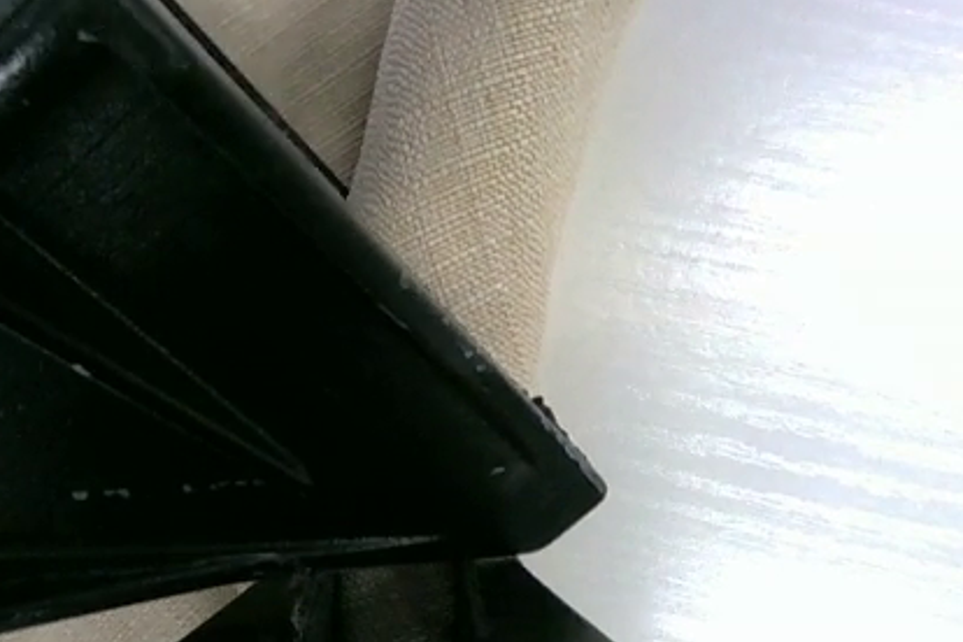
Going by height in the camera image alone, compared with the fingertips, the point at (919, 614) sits lower.
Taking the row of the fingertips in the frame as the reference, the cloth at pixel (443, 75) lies above it.
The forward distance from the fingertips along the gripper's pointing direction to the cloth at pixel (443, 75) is 2.7 cm.
